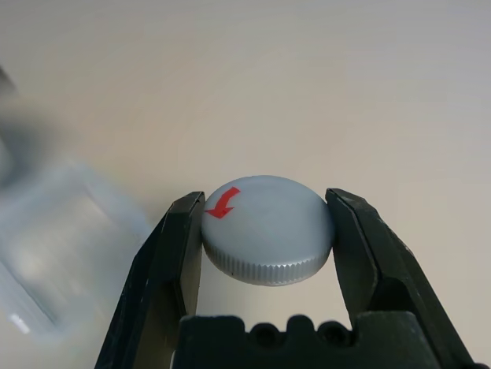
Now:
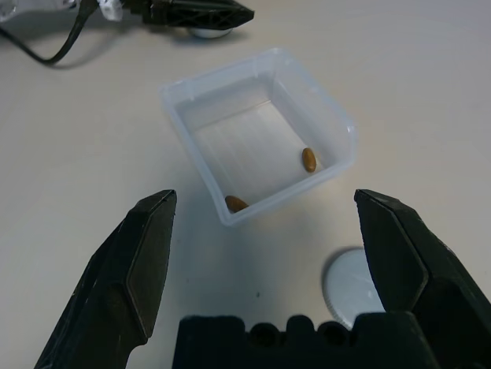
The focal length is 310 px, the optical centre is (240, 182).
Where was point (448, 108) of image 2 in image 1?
[253, 162]
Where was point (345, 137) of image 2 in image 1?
hidden
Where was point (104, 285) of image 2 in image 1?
on the gripper
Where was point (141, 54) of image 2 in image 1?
out of view
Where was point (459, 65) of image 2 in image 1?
[256, 122]
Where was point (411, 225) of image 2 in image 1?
on the gripper
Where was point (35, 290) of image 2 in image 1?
out of view
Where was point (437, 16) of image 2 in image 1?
[234, 84]
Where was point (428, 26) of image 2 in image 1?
[228, 93]
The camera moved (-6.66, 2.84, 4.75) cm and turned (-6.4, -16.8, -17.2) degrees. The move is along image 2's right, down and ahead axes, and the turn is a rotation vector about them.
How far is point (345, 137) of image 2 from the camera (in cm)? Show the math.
Same point in image 1: hidden, so can't triangulate
Depth ~ 25.2 cm
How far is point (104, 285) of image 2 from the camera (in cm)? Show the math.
Same point in image 1: it moves with the camera, so can't triangulate
Depth ~ 7.2 cm
